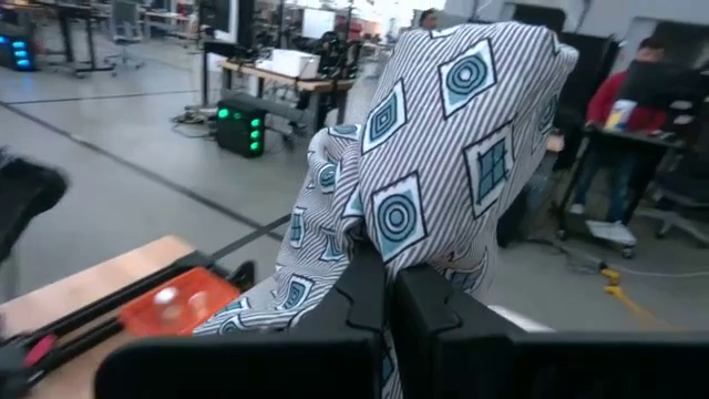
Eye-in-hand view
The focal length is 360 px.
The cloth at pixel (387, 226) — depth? Approx. 0.09 meters.
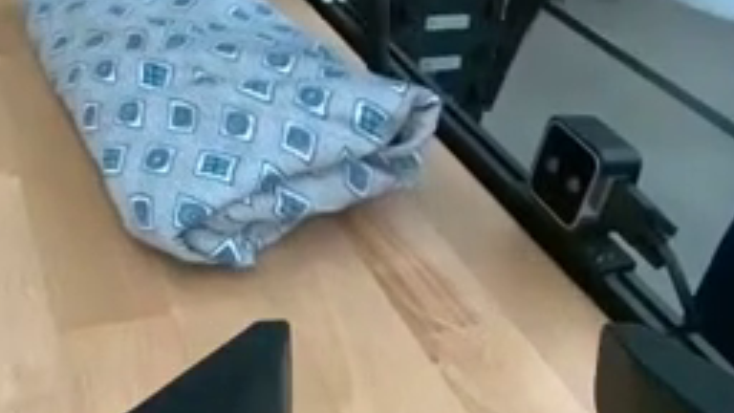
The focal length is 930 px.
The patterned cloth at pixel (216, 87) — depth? Approx. 0.46 meters.
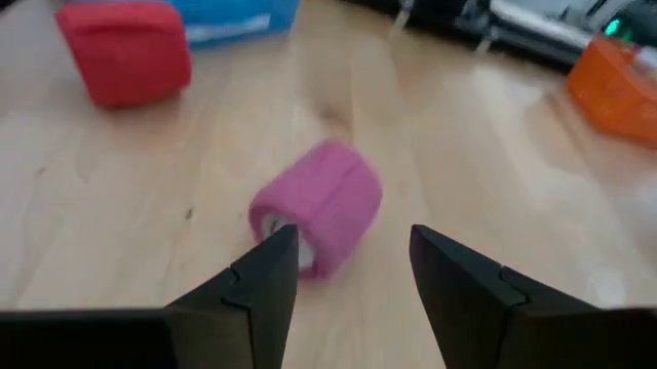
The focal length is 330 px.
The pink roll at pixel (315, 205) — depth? Approx. 0.13 meters.
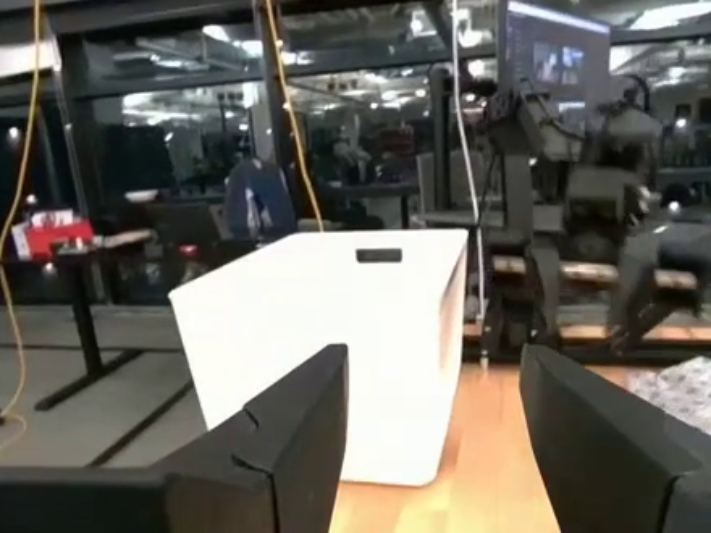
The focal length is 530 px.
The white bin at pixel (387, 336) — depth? Approx. 0.49 meters.
